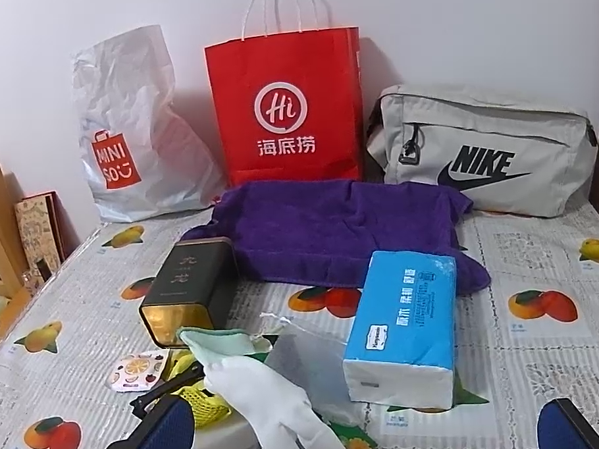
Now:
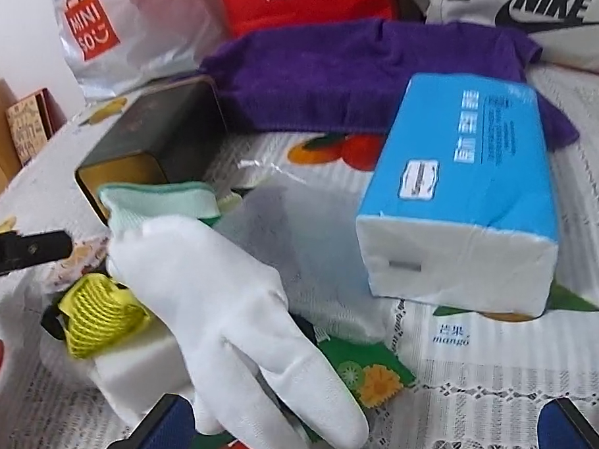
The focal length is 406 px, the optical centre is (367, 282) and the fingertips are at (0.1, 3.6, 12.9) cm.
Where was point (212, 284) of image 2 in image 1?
[270, 396]
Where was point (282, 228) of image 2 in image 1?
[298, 363]
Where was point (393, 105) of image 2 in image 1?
[361, 273]
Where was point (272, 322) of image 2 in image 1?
[304, 415]
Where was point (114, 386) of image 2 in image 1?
out of view
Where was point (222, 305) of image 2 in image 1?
[277, 407]
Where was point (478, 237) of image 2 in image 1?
[408, 370]
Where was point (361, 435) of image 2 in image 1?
out of view
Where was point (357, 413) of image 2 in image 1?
out of view
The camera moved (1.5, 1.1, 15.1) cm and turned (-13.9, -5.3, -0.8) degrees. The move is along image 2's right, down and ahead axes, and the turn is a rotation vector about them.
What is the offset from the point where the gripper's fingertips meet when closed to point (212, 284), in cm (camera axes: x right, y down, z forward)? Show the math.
In image 1: (270, 396)
Lens distortion: small
Without the rotation = (270, 396) rotated by (13.9, 5.3, 0.8) degrees = (311, 293)
Disparity in x = 311 - 212 = 99 px
Pixels from centre = 311 - 367 = -56 px
Depth = (focal length * move right - pixels from centre * move ahead) / disparity = (406 * 1.5 - (-56) * 15.1) / 99 = (609 - (-845.6)) / 99 = 1454.6 / 99 = 14.7 cm
Right of the camera ≈ -5.9 cm
Down from the camera ≈ 0.1 cm
From the fingertips = (right, down, depth) - fingertips = (-5.9, 0.1, 14.7) - (0.1, 3.6, 12.9) = (-6.0, -3.5, 1.8) cm
Would the fingertips close on that exact spot? no
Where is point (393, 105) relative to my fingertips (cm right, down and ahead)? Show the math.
In image 1: (361, 273)
Lens distortion: too large to triangulate
Depth ≈ 28.7 cm
Right of the camera ≈ 2.0 cm
Down from the camera ≈ -13.4 cm
From the fingertips = (right, down, depth) - fingertips = (2.0, -13.4, 28.7) - (0.1, 3.6, 12.9) = (1.9, -17.0, 15.8) cm
Would the fingertips close on that exact spot? no
